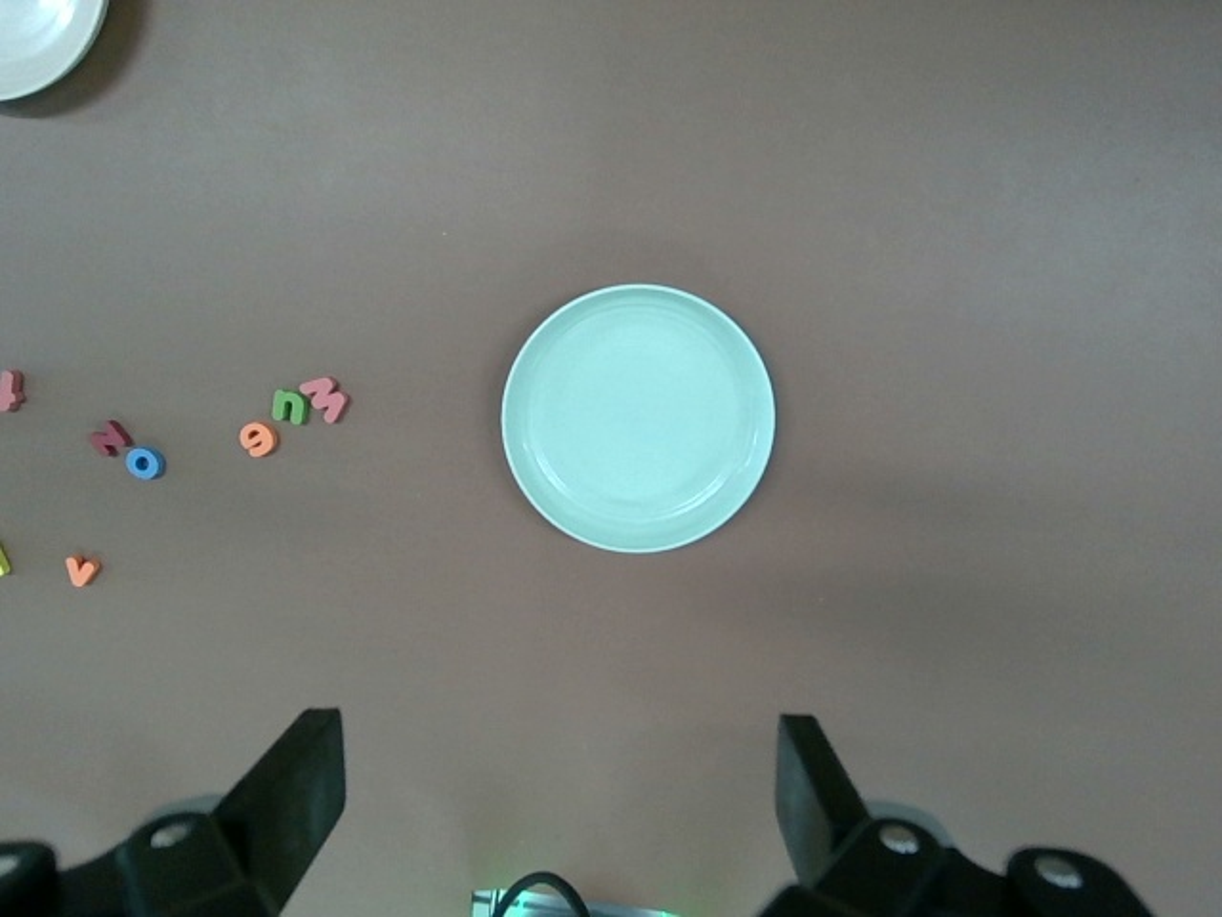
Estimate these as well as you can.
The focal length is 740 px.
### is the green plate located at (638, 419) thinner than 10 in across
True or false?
true

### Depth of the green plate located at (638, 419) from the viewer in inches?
Seen from the camera, the green plate located at (638, 419) lies at a depth of 21.9 in.

